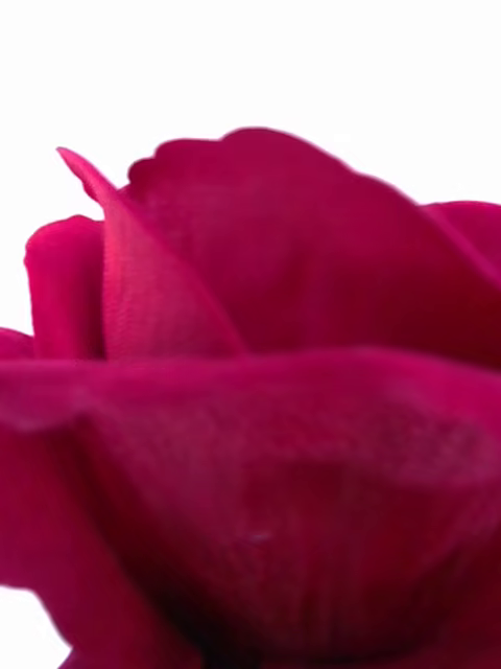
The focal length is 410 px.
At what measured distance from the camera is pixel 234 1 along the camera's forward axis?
0.179 meters
